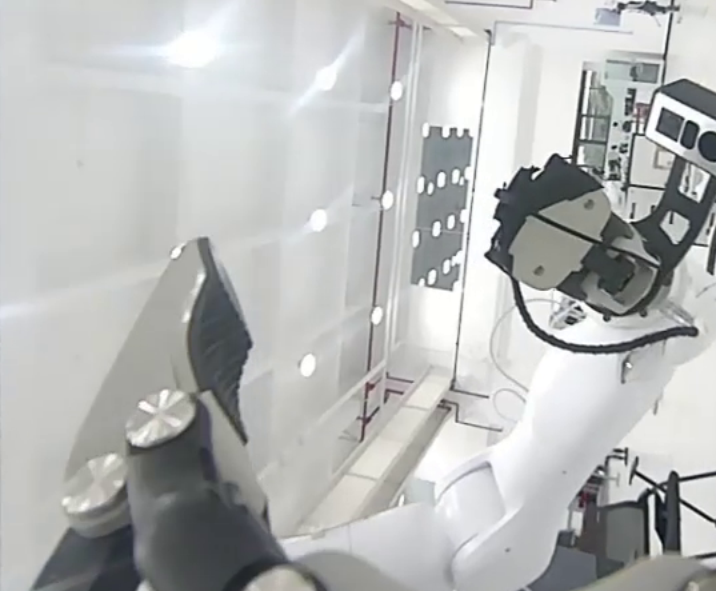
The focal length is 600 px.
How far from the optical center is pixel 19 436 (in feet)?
16.27

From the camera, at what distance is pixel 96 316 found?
518.6 centimetres

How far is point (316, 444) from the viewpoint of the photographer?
23.629ft

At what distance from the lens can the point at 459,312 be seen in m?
7.66

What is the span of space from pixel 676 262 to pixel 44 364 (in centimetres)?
516.8

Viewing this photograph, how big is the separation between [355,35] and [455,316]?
368.2 cm

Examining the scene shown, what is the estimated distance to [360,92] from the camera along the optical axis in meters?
7.03

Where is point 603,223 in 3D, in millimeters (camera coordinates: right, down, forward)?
(120, -35, 270)

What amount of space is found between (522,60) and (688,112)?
728.2cm

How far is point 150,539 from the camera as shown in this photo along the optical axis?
0.08 m

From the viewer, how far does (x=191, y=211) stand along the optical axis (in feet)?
18.30

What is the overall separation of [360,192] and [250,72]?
2175 millimetres

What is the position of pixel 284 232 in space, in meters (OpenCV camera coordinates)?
(-0.666, -0.697, 6.476)

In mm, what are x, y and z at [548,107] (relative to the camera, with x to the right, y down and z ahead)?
(2344, -2306, 6747)

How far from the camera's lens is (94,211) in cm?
495.5

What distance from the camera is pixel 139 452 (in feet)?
0.30

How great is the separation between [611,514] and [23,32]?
4976 millimetres

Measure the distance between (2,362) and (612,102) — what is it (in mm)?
6056
